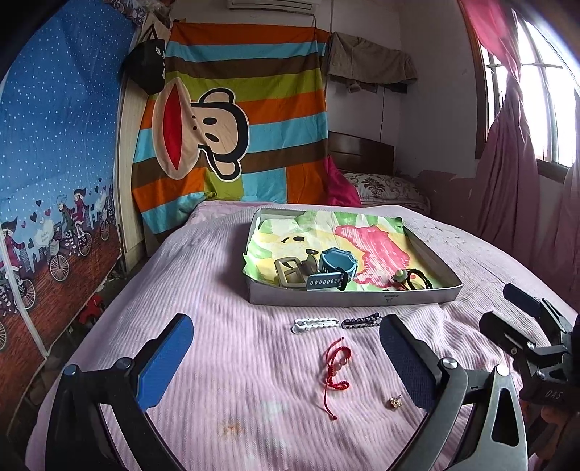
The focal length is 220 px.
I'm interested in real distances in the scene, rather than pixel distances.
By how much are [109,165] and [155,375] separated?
1.112 m

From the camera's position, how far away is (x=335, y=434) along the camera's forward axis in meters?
0.125

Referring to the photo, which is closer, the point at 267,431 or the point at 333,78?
the point at 267,431

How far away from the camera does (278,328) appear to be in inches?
8.79

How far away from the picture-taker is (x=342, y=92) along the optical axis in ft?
4.647

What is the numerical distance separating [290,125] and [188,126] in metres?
0.680

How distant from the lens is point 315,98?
1.301m

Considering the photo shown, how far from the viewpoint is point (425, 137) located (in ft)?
4.180

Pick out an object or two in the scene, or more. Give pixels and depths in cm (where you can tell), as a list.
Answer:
- pink bedspread (217, 275): 27.7 cm
- white chain strap (313, 324)
- red string bracelet (335, 369)
- black cord bracelet (416, 281)
- tan buckle (290, 277): 26.8 cm
- blue watch (335, 270): 26.7 cm

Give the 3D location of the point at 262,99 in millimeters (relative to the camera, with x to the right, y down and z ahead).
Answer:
(-173, -1079, 1297)

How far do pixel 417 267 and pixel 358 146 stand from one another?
1.510m

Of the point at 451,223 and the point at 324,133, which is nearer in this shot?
the point at 451,223

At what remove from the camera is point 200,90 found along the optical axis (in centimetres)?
112.7

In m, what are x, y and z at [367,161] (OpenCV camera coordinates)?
(0.654, -0.741, 1.614)

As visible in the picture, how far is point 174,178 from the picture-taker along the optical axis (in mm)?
1070

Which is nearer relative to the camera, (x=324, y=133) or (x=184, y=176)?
(x=184, y=176)

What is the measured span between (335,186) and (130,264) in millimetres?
1342

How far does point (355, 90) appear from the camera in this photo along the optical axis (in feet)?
4.412
